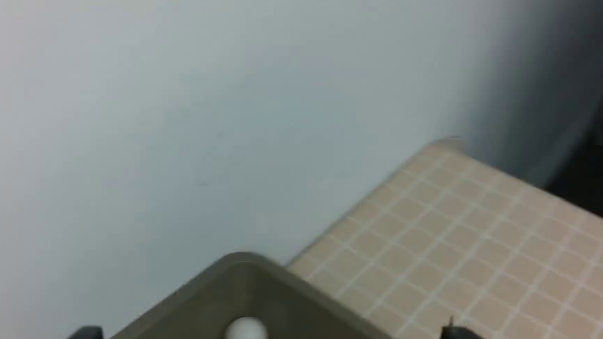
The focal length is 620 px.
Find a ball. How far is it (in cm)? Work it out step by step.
Pixel: (245, 331)
Edge pixels: (225, 337), (267, 337)
Span in the image = 267 - 225 = 42 px
Real span ≈ 4.1 cm
Distance from the camera = focal length * real span / span in the image = 620 * 4.1 / 42 = 60.5 cm
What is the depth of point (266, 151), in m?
0.581
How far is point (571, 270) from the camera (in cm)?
76.7
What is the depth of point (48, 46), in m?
0.340
